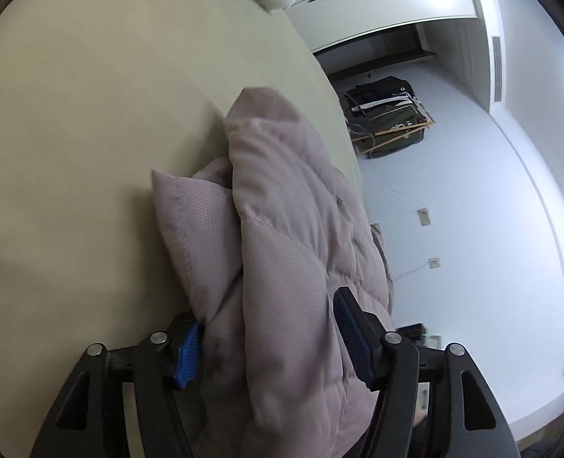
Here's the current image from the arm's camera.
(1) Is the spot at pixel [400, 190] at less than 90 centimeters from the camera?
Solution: No.
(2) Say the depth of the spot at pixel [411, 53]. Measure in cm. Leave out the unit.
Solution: 237.5
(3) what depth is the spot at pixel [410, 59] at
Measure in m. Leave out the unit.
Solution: 2.377
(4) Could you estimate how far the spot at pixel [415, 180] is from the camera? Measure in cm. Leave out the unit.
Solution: 203.4
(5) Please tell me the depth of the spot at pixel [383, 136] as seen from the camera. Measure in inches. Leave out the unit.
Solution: 83.4
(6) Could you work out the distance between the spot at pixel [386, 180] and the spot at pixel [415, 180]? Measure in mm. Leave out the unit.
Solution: 310
